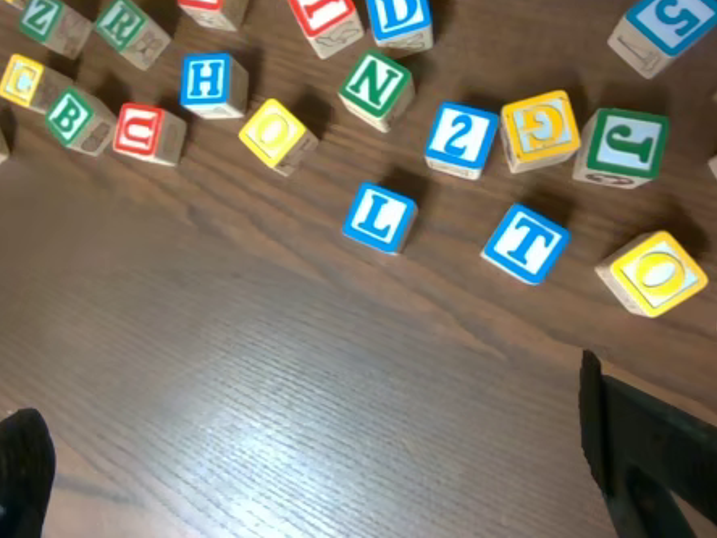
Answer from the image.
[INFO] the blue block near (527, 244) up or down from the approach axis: down
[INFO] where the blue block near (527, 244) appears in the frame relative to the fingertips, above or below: above
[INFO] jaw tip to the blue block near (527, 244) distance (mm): 196
